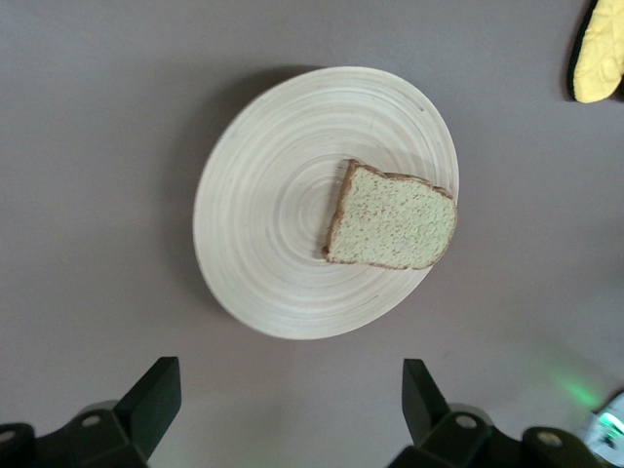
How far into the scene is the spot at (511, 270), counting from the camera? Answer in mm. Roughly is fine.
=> 607 millimeters
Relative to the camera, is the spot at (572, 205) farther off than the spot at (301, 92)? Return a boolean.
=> true
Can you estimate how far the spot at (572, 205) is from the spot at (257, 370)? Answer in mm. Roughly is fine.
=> 546 millimeters
